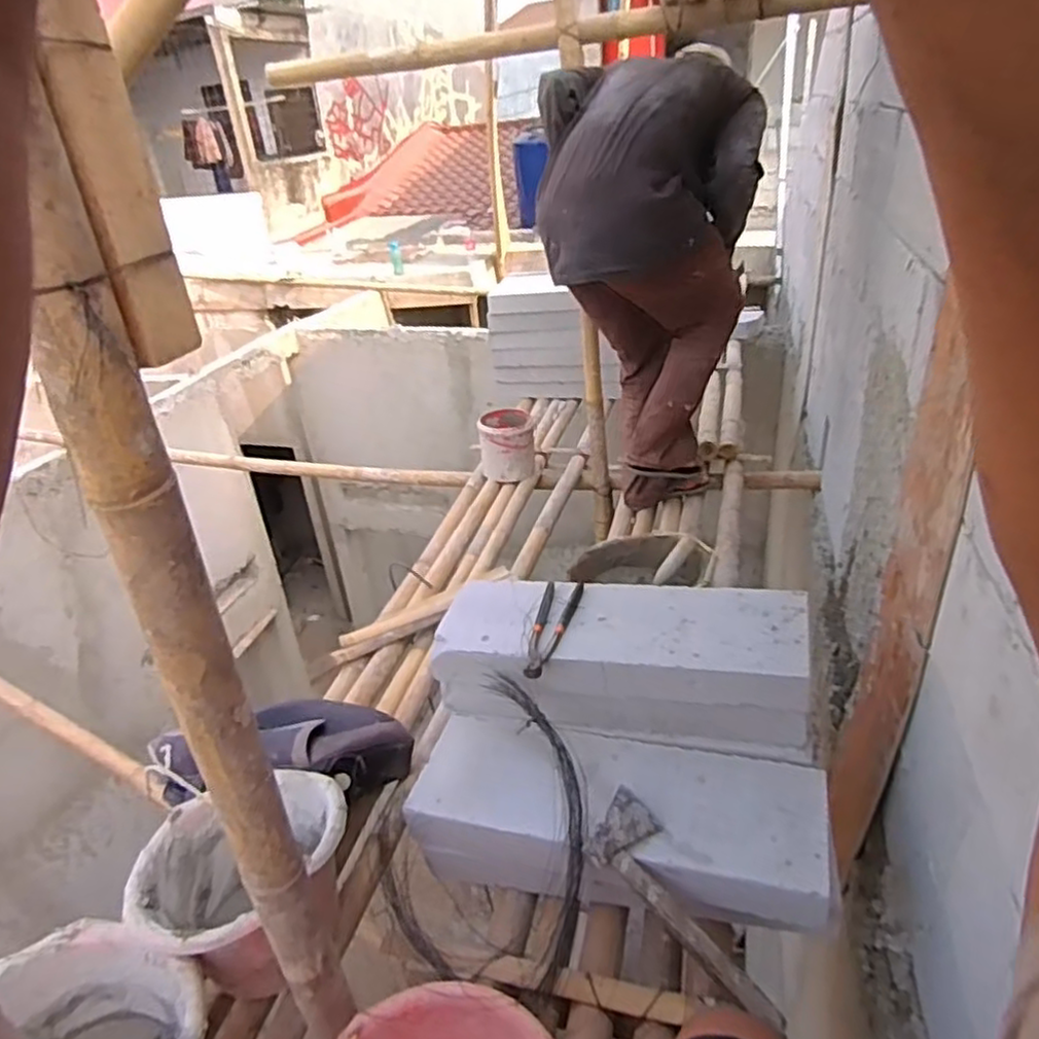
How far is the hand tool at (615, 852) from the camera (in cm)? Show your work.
Edges: (596, 828), (785, 1020)
Real span across the view: about 35.6 cm
Span in the image = sqrt((785 - 596)^2 + (1020 - 828)^2) = 269 px
Focal length: about 710 px
Distance = focal length * real span / span in the image = 710 * 35.6 / 269 = 94.0 cm
